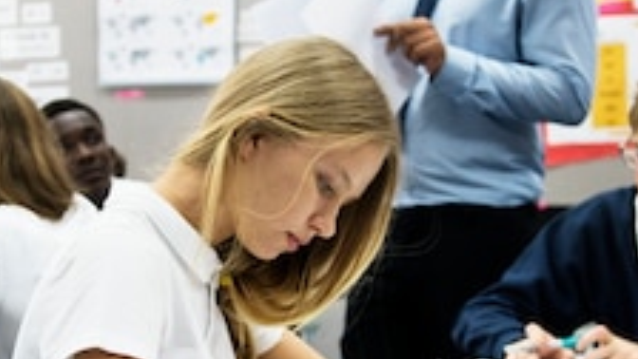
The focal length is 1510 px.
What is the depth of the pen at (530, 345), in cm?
231.4
